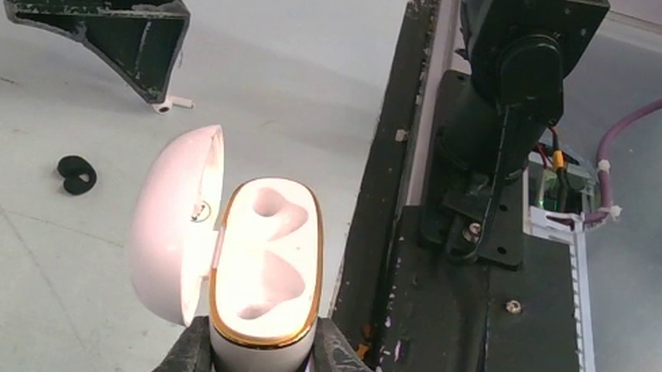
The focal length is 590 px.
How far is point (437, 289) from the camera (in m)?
0.364
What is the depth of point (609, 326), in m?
0.368
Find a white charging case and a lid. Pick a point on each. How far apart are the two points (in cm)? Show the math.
White charging case: pixel (243, 243), depth ≈ 12.5 cm
Lid: pixel (179, 197), depth ≈ 11.3 cm
Gap in the image plane ≈ 1.4 cm
Depth gap = 12.5 − 11.3 = 1.2 cm
Total distance = √(gap in the image plane² + depth gap²) = √(1.4² + 1.2²) = 1.8 cm
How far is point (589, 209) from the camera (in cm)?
42.7
